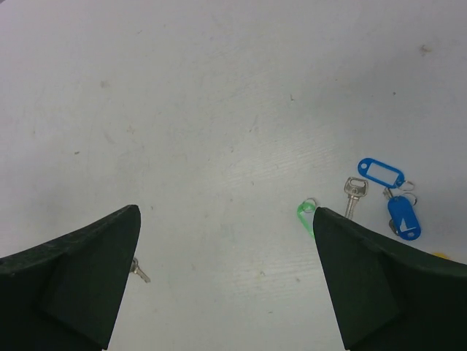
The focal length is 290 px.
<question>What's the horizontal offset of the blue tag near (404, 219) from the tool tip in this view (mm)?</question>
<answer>Just about 186 mm to the right.</answer>
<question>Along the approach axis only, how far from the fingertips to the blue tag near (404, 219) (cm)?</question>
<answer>Approximately 7.7 cm.</answer>
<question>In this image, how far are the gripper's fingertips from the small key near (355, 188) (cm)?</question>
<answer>Approximately 22.8 cm.</answer>
